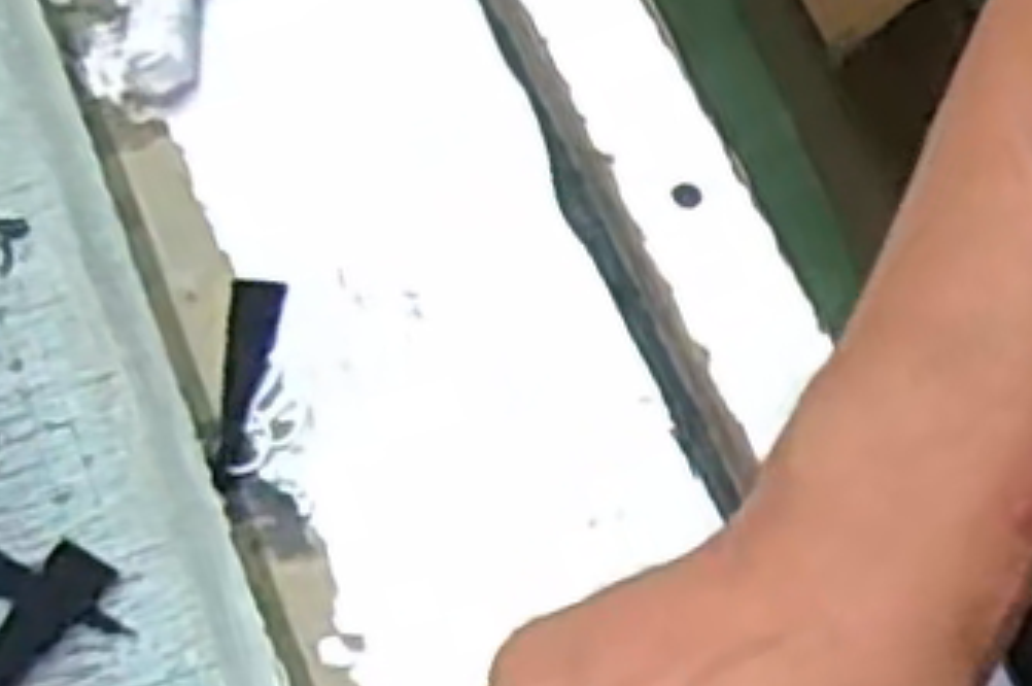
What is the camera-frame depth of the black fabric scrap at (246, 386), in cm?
46.1
